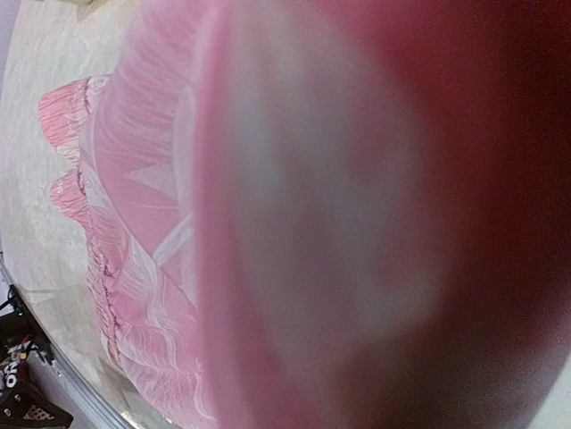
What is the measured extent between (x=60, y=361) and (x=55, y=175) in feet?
1.13

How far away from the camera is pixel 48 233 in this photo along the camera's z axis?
29.0 centimetres

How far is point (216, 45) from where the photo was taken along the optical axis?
0.515 ft

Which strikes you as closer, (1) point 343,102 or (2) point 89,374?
(1) point 343,102

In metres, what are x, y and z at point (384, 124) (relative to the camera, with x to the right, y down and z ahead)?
(0.044, -0.039, 0.127)

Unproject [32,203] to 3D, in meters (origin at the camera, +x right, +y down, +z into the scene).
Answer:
(-0.341, -0.013, 0.309)

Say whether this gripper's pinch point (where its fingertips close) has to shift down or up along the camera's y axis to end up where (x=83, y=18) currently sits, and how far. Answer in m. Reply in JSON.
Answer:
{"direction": "up", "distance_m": 0.246}

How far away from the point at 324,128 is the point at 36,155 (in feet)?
1.19

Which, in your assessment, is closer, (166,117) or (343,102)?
(343,102)

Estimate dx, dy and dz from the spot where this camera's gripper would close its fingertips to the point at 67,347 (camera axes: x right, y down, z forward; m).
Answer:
(-0.323, 0.143, 0.242)

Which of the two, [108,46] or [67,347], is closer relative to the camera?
[108,46]

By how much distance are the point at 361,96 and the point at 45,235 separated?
0.39 m

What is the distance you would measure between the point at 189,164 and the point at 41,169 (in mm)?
257

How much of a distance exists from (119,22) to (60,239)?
0.24 m

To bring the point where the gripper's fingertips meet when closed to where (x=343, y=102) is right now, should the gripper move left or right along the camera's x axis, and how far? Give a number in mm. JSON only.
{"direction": "right", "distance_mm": 25}

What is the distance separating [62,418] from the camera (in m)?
0.17

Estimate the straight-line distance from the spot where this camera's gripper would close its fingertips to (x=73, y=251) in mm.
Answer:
280

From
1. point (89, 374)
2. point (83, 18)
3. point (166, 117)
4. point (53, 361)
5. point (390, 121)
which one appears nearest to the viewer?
point (390, 121)

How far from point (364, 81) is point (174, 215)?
13.0cm

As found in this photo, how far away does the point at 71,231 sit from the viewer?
0.839 ft

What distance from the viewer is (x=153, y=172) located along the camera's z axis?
0.18 metres

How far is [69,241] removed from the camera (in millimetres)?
263

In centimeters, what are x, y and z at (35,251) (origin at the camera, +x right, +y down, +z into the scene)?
(-35.9, 5.5, 32.9)

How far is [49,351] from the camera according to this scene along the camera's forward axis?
38.5 cm

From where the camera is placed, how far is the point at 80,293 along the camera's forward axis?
0.27m

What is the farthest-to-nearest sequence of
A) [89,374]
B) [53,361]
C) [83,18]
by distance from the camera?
[53,361], [89,374], [83,18]

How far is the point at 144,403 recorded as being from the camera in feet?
0.84
